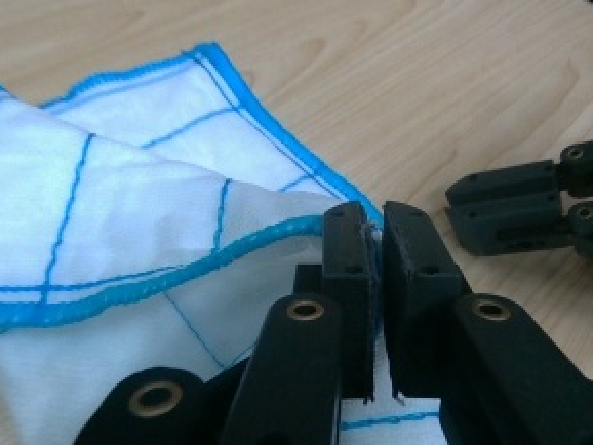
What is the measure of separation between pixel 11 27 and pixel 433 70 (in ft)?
0.68

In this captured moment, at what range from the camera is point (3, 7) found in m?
0.21

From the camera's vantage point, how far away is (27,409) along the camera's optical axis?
12.5cm

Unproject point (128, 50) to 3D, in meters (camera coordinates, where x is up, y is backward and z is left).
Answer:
(0.080, -0.213, 0.078)

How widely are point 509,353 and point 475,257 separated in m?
0.13

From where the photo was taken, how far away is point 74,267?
14.8 cm

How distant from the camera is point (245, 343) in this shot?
13.7 cm

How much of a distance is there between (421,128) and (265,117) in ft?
0.25

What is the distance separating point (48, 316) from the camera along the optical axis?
13.7 centimetres

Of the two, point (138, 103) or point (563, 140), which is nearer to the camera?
point (138, 103)

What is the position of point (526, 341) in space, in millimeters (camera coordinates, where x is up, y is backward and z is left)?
(-17, -62, -33)

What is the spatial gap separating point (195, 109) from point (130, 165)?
1.74 inches

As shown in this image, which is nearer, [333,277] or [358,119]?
[333,277]

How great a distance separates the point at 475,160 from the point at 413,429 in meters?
0.13

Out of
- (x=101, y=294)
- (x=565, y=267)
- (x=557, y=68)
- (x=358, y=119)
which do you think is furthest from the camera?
(x=557, y=68)

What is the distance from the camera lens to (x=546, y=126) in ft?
0.76

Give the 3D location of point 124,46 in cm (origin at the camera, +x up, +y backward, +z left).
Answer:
(8.2, -21.4, 8.0)

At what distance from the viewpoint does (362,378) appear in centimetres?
8.0

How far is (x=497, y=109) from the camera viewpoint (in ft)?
0.76

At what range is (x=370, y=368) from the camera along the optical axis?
8.1 centimetres

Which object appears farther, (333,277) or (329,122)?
(329,122)

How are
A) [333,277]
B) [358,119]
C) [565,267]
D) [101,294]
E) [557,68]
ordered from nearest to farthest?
[333,277], [101,294], [565,267], [358,119], [557,68]

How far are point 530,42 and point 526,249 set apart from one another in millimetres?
186
